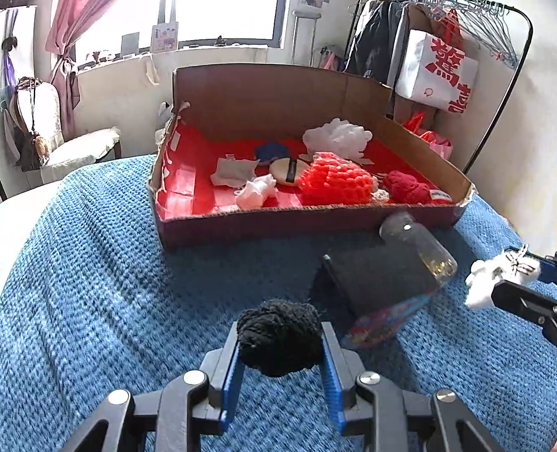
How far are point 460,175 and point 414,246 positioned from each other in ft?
0.524

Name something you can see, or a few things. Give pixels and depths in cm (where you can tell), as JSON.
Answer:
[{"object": "blue knitted blanket", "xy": [111, 288], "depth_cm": 17.9}, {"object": "black fuzzy ball", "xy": [278, 337], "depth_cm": 8.9}, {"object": "white mesh puff", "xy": [337, 138]}, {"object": "clothes rack", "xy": [471, 34]}]

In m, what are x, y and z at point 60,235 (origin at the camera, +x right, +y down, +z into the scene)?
(-0.236, 0.000, 0.210)

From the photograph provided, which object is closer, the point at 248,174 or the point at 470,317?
the point at 470,317

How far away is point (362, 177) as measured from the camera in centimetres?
25.6

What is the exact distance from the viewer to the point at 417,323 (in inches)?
7.09

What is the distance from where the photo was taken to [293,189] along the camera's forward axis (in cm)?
30.5

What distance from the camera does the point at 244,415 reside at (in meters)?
0.120

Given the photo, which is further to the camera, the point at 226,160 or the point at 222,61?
the point at 222,61

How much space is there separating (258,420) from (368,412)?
3.57 inches

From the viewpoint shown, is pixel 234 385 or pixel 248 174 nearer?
pixel 234 385

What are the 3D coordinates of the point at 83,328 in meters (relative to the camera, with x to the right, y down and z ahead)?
(-0.149, 0.070, 0.144)

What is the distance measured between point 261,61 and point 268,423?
1902 millimetres

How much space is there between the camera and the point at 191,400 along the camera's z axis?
62mm

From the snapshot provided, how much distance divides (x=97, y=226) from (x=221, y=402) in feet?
0.790

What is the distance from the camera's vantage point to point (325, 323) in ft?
0.358

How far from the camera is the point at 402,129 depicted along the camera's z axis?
1.243 feet

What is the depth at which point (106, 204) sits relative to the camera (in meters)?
0.256
